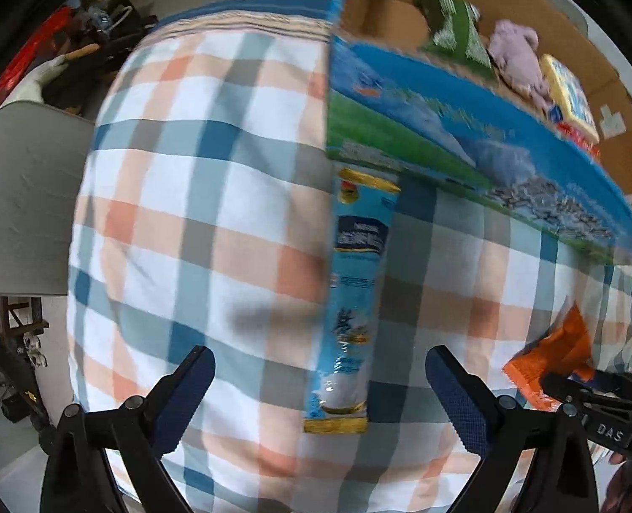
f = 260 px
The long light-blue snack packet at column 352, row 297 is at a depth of 5.9 inches.
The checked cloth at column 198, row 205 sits 6.2 inches from the camera.
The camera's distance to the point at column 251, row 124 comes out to 6.4 inches.
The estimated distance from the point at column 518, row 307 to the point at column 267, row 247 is 7.8 inches.
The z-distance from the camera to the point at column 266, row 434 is 5.9 inches.
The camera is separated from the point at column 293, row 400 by 6.0 inches.
